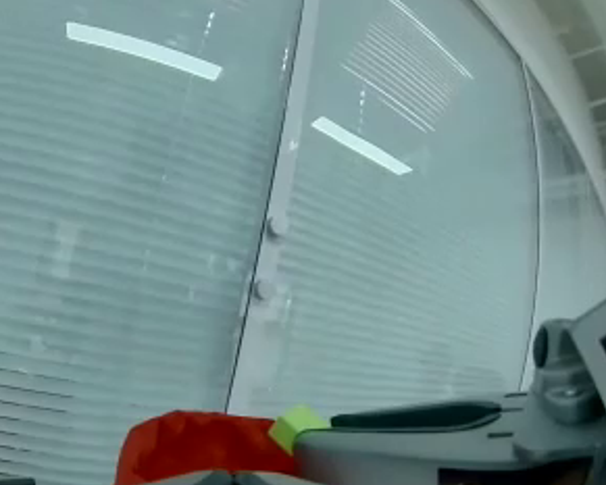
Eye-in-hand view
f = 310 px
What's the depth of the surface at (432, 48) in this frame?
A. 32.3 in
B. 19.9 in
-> A.
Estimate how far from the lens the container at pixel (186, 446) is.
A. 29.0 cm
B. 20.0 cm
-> B.
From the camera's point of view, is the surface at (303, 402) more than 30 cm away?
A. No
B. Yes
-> B.
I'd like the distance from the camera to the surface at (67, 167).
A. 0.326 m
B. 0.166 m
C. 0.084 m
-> A.
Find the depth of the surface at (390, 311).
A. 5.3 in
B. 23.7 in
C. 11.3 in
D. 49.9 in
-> B.
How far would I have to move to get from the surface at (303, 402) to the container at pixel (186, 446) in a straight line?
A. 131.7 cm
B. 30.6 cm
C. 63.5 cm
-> B.
